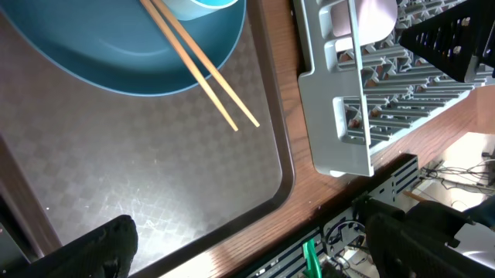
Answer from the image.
Which direction, left or right, would you tug the blue dish at pixel (98, 37) to get it farther from the middle of the image?
A. left
B. right

A. left

Does the tray at pixel (143, 157) come after or before the image centre in a left-to-right scan?
A. after
B. before

B. before

From the camera's own point of view, is the blue dish at pixel (98, 37) toward its right or left?
A. left
B. right

A. left

